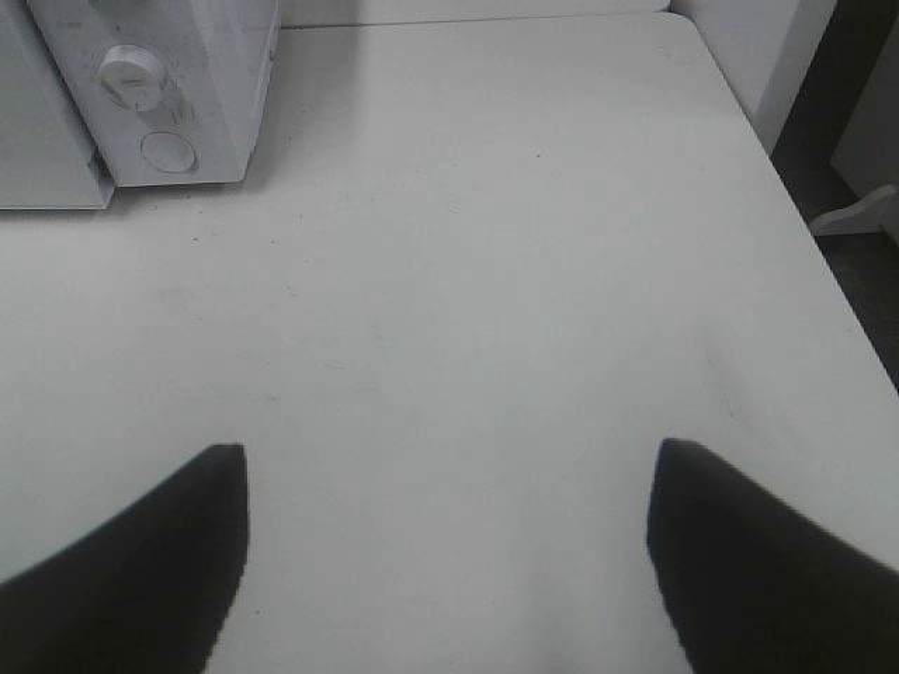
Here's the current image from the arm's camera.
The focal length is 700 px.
Q: I'm curious how wide the round button near (166, 150) is. (Unit: centimetres) A rough figure will do. Answer in JSON.
A: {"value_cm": 4}
Q: How far away from the viewer does the round button near (166, 150) sit? (Unit: centimetres) A rough figure will do. Answer in JSON.
A: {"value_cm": 49}
